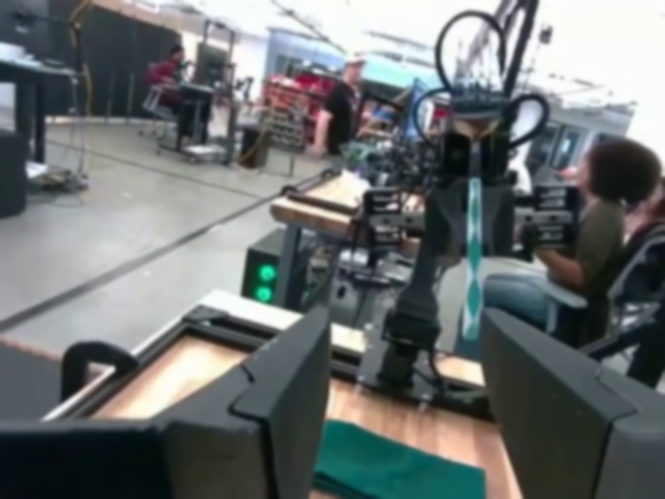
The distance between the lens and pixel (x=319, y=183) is 231cm.
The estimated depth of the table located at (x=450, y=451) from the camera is 63cm.
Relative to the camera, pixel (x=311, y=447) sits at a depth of 9cm.
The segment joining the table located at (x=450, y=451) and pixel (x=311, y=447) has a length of 62cm.
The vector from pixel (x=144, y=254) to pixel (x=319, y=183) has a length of 157cm.
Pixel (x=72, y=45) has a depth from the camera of 390cm.
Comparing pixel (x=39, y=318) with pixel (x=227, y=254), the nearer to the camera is pixel (x=39, y=318).
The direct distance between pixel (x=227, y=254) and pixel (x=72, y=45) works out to 223cm.
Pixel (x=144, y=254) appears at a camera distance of 322cm.
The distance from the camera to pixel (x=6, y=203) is 327cm.
